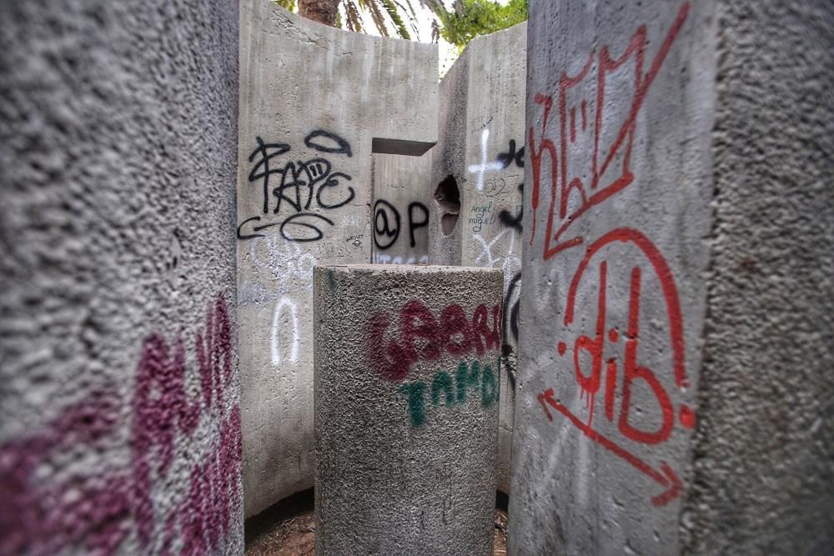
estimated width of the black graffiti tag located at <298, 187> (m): 0.55
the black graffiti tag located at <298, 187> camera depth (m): 2.61
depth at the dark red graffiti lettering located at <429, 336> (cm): 155
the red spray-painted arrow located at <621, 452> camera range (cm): 116
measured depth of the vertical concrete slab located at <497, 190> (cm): 276
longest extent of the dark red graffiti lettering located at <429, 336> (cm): 40
